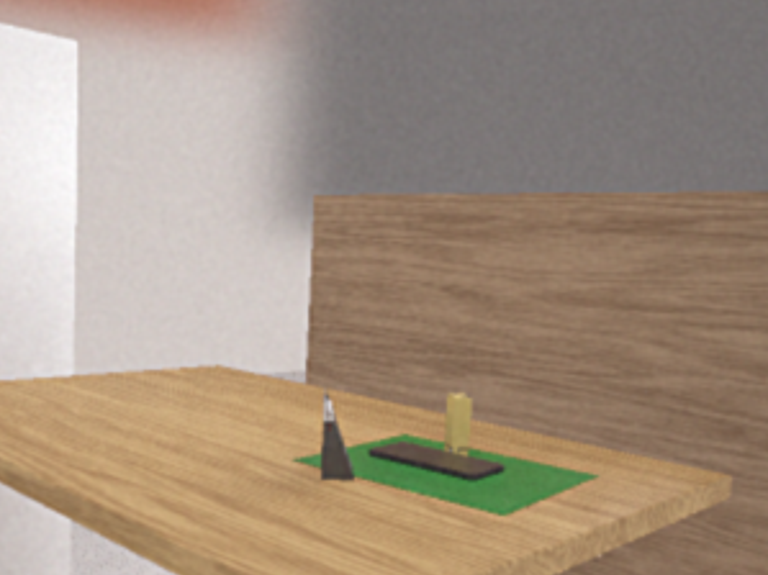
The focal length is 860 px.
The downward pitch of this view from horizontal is 2°.
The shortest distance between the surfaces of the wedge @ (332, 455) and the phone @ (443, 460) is 5.4 cm.
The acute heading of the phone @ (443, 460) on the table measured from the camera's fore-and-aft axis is 52°.
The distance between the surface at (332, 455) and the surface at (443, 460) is 14.8 cm.
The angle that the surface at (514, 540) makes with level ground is 0°.
